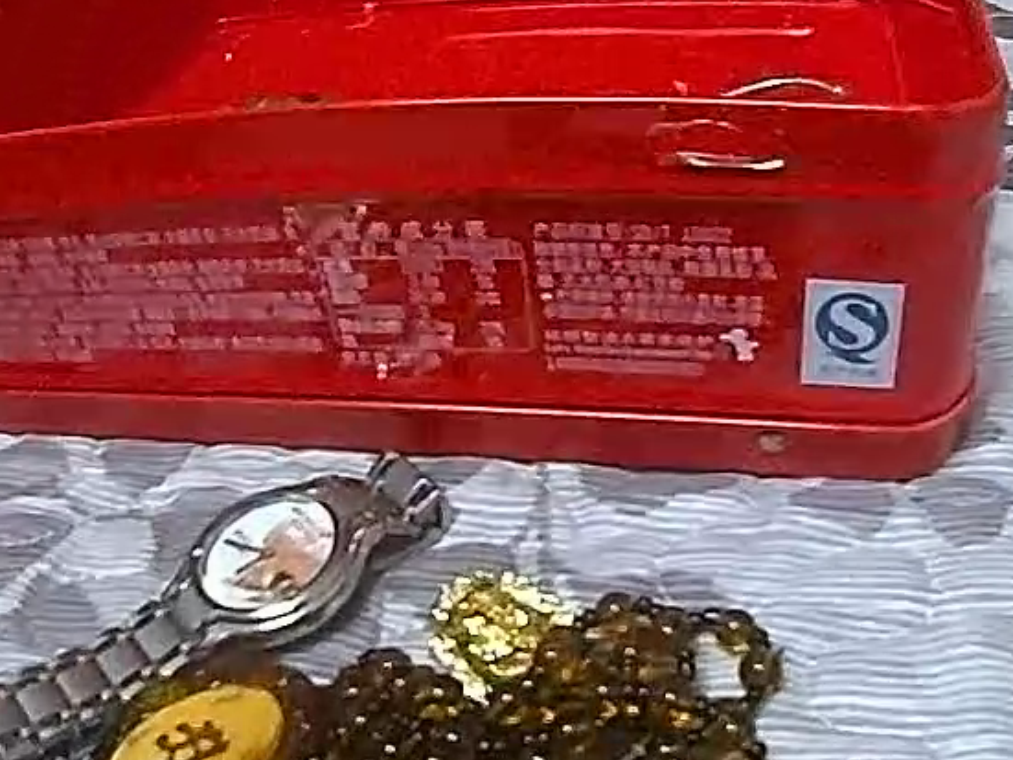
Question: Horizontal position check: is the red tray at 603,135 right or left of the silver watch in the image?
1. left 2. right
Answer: 2

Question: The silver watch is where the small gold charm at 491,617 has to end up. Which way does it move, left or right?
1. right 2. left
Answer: 2

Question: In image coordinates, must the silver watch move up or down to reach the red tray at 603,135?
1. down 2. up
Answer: 2

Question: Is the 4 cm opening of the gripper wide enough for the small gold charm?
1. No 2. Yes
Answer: 2

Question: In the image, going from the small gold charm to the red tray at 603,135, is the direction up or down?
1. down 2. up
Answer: 2

